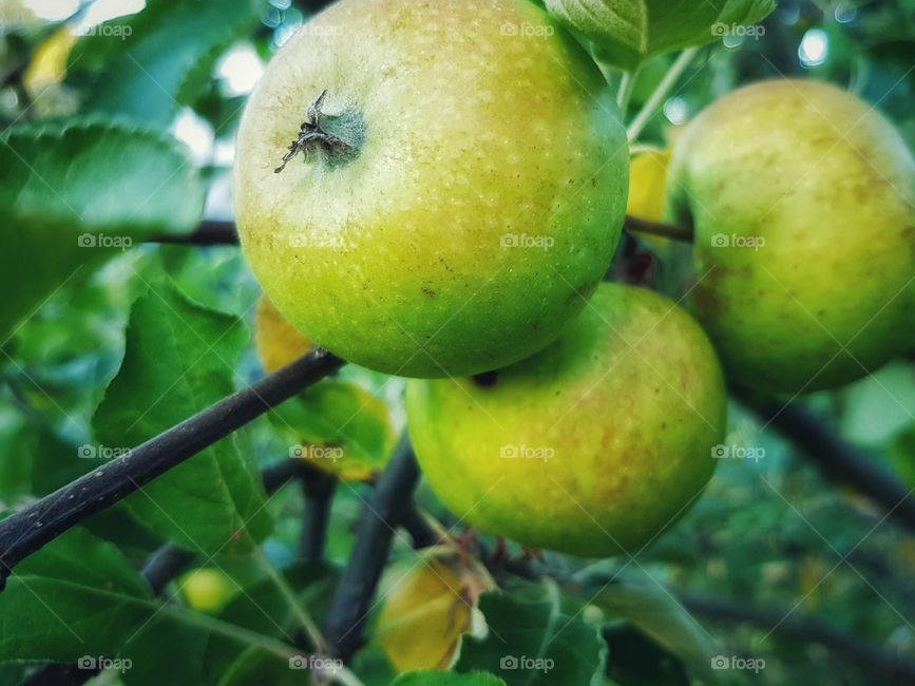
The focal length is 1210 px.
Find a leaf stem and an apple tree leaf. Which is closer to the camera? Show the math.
Leaf stem: pixel (661, 93), depth ≈ 27.3 cm
Apple tree leaf: pixel (167, 398), depth ≈ 23.5 cm
Compare the depths: 23.5 < 27.3
Closer: apple tree leaf
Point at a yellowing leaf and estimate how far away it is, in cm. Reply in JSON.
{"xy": [424, 613], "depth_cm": 30.1}
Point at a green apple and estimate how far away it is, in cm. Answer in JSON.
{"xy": [432, 178], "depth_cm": 19.8}
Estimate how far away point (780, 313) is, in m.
0.26
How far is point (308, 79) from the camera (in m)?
0.21
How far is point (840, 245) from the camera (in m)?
0.25
